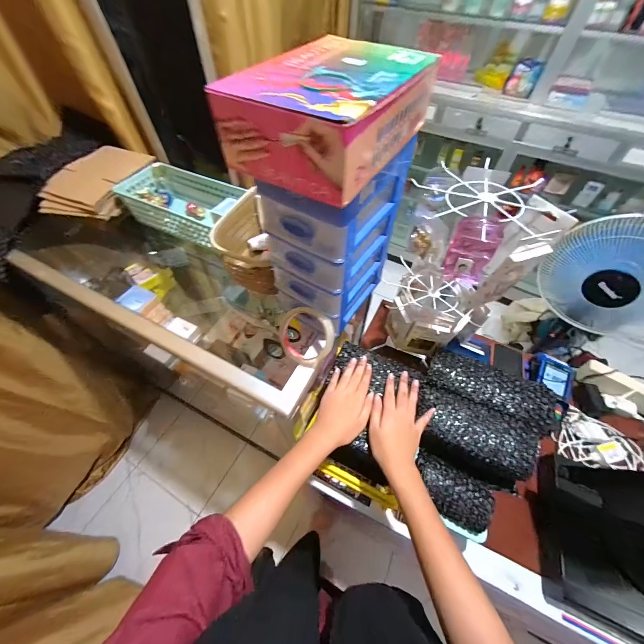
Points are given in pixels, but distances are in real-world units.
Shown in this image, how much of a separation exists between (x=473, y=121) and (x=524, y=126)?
0.205 m

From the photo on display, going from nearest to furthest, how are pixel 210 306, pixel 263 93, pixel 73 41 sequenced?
pixel 263 93 → pixel 73 41 → pixel 210 306

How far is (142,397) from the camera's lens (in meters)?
1.294

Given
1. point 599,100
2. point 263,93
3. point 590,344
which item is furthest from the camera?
point 590,344

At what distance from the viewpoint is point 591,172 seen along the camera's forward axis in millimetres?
1229

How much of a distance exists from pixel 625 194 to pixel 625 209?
66 mm

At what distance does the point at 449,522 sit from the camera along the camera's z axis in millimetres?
472

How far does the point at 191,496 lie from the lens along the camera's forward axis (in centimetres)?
123.6

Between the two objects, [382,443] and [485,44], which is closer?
[382,443]

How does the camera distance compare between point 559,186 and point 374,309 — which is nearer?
point 374,309

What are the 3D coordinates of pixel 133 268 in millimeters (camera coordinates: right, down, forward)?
(-513, -144, 752)

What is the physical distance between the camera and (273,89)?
23.2 cm

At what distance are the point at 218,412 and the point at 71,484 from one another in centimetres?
64.3

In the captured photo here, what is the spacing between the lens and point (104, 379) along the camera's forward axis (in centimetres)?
111.6

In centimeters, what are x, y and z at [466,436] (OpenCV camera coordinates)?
(25.1, 20.0, 48.1)

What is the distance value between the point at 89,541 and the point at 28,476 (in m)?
0.349

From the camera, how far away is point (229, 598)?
0.970ft

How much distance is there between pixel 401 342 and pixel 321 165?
483mm

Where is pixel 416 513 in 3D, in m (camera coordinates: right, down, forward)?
(0.130, 0.264, 0.383)

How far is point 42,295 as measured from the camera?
736 mm

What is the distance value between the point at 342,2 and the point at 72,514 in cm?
248.1

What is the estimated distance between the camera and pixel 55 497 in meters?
1.115
